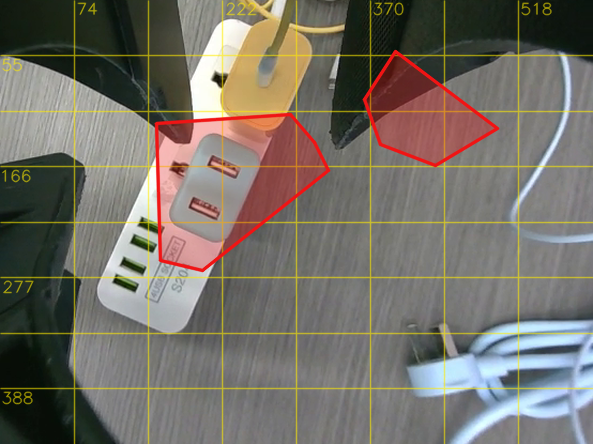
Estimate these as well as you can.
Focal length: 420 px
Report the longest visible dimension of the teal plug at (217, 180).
0.039m
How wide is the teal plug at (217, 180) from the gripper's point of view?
0.025m
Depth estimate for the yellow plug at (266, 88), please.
0.168m
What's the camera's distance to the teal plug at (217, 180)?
0.164m
